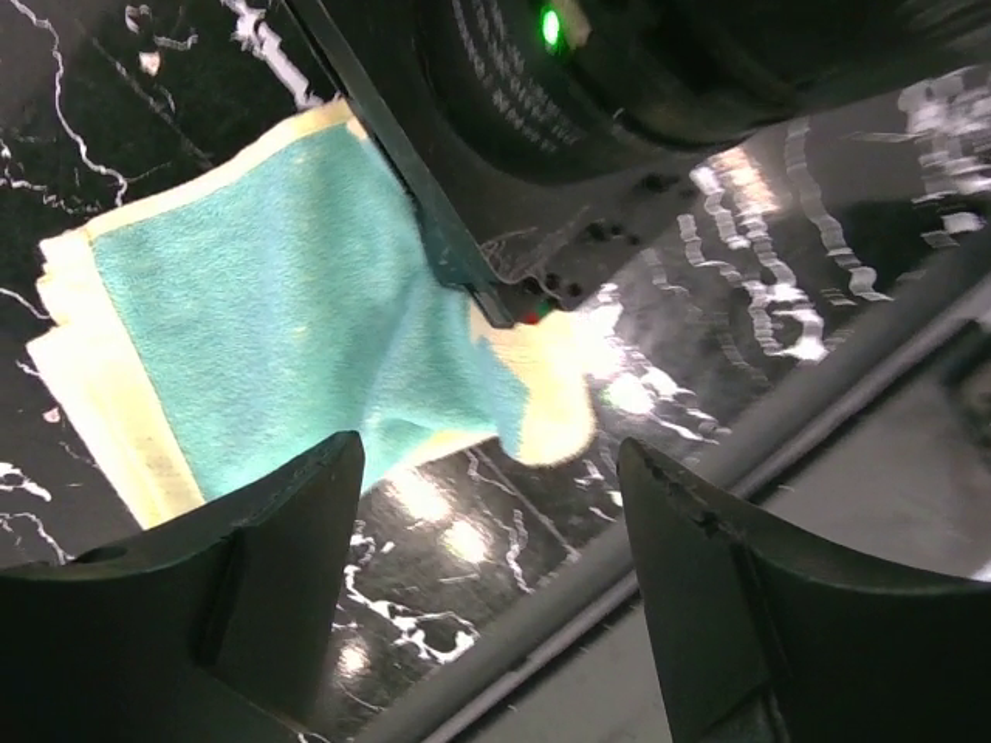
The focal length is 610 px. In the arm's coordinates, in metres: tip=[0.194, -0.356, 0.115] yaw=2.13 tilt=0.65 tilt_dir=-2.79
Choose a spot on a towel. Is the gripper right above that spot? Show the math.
Towel: at (256, 310)
Spot straight below the gripper: (461, 386)
Gap right in the image ~ -0.073 m
Gap up in the image ~ 0.025 m
Image right, in the arm's axes = (cos(yaw), sin(yaw)) = (cos(2.13), sin(2.13)) = (-0.531, 0.848)
Image up, in the arm's axes = (-sin(yaw), cos(yaw)) = (-0.848, -0.531)
Move = gap right * image right + gap up * image up = -0.073 * (-0.531, 0.848) + 0.025 * (-0.848, -0.531) = (0.018, -0.075) m
Goal = tip + move = (0.194, -0.356) + (0.018, -0.075) = (0.212, -0.431) m
Distance to move = sqrt(0.018**2 + (-0.075)**2) = 0.077 m
Lined up (within 0.02 m)? 0.077 >= 0.02, so no
